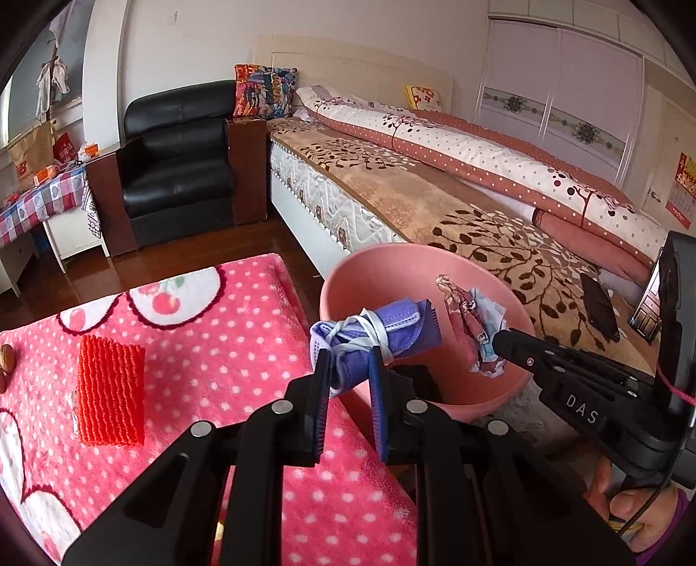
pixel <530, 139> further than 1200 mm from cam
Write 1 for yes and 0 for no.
1

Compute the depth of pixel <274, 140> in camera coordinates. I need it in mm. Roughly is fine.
1041 mm

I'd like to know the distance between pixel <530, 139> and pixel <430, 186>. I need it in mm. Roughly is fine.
2371 mm

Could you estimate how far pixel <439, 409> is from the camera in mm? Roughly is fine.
73 mm

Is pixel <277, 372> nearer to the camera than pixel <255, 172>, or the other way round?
pixel <277, 372>

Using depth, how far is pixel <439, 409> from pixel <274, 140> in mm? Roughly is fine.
1244 mm

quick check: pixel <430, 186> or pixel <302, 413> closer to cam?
pixel <302, 413>

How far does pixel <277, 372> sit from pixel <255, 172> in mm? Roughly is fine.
1181 mm

